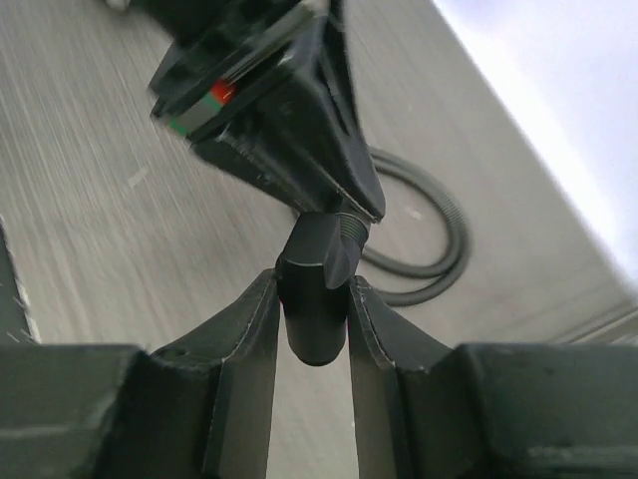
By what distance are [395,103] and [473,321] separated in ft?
0.991

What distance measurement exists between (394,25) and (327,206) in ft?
1.847

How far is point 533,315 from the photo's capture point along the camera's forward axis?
465mm

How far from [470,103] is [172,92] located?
0.580 meters

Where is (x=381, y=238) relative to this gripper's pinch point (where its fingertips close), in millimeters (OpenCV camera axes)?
(67, -19, 267)

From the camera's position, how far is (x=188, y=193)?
0.344 m

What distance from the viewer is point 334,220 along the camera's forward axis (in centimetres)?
13.7

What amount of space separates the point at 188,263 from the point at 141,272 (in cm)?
3.6

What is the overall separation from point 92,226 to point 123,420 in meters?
0.308

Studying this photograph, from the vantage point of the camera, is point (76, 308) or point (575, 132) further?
point (575, 132)

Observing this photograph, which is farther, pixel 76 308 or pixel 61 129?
pixel 61 129

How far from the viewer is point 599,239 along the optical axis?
0.605 m

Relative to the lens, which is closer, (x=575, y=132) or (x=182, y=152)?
(x=182, y=152)

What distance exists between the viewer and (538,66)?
0.624 meters

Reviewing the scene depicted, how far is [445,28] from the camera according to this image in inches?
27.20

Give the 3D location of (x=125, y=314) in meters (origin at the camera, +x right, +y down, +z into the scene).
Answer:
(-0.142, 0.055, 0.282)

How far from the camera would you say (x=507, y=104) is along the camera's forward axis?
2.191 ft

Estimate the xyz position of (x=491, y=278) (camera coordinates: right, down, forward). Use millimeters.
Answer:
(203, 47, 461)

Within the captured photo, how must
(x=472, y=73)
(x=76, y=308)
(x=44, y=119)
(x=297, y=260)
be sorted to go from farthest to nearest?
1. (x=472, y=73)
2. (x=44, y=119)
3. (x=76, y=308)
4. (x=297, y=260)

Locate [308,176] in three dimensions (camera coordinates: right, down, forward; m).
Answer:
(-0.005, -0.027, 0.171)

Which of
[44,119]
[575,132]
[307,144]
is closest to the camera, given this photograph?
[307,144]

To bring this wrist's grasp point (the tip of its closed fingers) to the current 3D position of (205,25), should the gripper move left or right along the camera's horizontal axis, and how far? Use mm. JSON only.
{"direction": "left", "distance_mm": 37}

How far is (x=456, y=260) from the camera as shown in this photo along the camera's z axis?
1.430ft

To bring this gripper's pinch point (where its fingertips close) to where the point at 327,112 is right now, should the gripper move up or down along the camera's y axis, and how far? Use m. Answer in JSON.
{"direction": "up", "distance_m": 0.061}

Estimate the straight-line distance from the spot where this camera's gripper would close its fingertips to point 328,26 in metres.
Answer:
0.108

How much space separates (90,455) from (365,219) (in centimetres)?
15.2

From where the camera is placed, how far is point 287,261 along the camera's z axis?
12.0 cm
